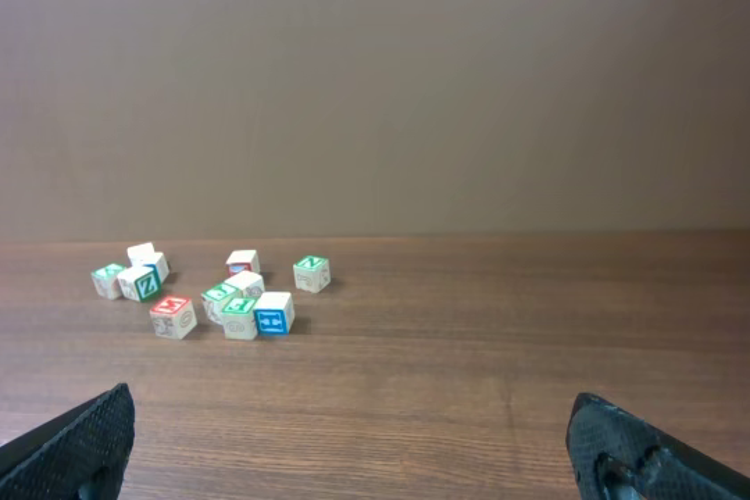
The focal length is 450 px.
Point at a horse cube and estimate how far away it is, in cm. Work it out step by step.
Pixel: (314, 265)
Opposite edges: (295, 274), (329, 274)
Apparent size = 329 - 295 = 34 px
Actual size ≈ 3.9 cm
Distance from the camera = focal length × actual size / apparent size = 450 × 3.9 / 34 = 51.6 cm
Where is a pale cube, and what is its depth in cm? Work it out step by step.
Pixel: (239, 325)
Opposite edges: (238, 299), (240, 339)
Apparent size = √((240 - 238)² + (339 - 299)²) = 40 px
Actual size ≈ 3.9 cm
Distance from the camera = focal length × actual size / apparent size = 450 × 3.9 / 40 = 43.9 cm
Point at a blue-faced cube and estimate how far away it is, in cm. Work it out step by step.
Pixel: (274, 310)
Opposite edges: (274, 292), (274, 335)
Apparent size = 335 - 292 = 43 px
Actual size ≈ 4.2 cm
Distance from the camera = focal length × actual size / apparent size = 450 × 4.2 / 43 = 44.0 cm
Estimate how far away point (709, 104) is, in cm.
51.5
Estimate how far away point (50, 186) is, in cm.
66.4
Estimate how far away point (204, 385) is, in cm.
38.2
